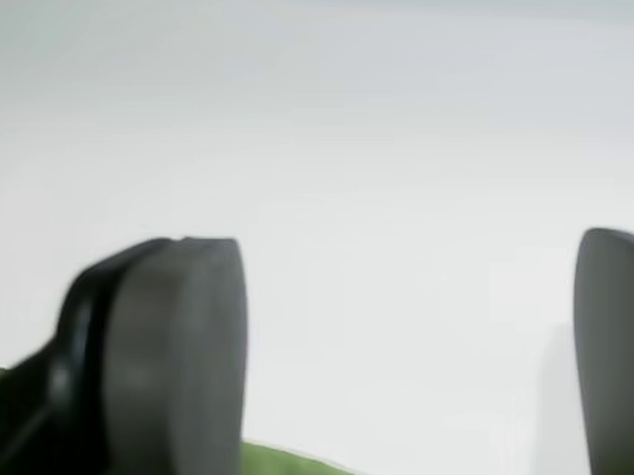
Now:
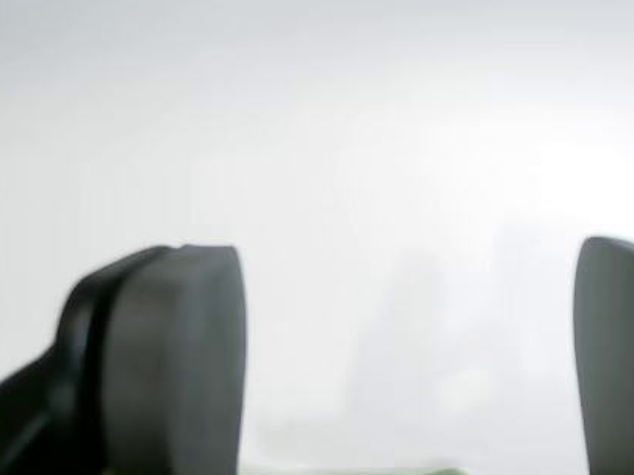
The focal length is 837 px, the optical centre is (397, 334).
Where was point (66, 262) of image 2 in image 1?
[534, 385]
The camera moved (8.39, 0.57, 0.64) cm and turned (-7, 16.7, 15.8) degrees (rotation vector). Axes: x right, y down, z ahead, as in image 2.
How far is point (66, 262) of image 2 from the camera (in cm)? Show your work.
Same point in image 1: (534, 385)
Lens distortion: small
Corrected for the turn = (534, 385) rotated by (7, -16.7, -15.8) degrees = (286, 278)
Disparity in x = 286 - 66 = 220 px
Pixels from centre = 286 - 397 = -111 px
Depth = (focal length × move right - pixels from centre × move ahead) / disparity = (837 × 8.39 - (-111) × 0.64) / 220 = (7022.43 - (-71.04)) / 220 = 7093.47 / 220 = 32.2 cm
